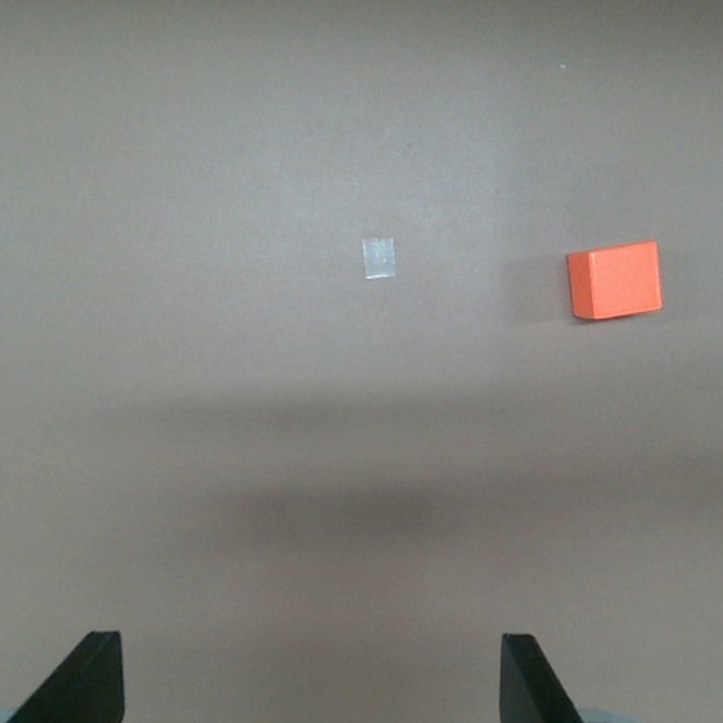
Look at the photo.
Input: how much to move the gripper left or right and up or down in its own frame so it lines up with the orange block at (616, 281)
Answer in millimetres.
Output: 199 millimetres right, 125 millimetres up
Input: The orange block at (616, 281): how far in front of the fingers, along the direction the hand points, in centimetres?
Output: 31.1 centimetres
